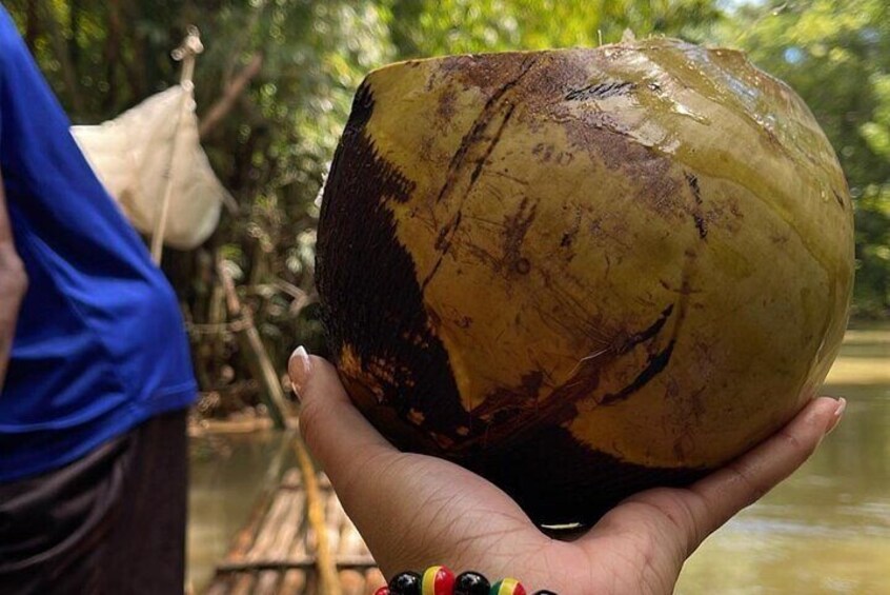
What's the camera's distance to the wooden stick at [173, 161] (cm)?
389.7 centimetres
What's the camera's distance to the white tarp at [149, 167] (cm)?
381.4 centimetres
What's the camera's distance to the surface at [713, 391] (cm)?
123.2 centimetres
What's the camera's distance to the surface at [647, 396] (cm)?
122.7 centimetres
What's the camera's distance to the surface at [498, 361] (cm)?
123.9 centimetres
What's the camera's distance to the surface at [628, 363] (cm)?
121.7 centimetres
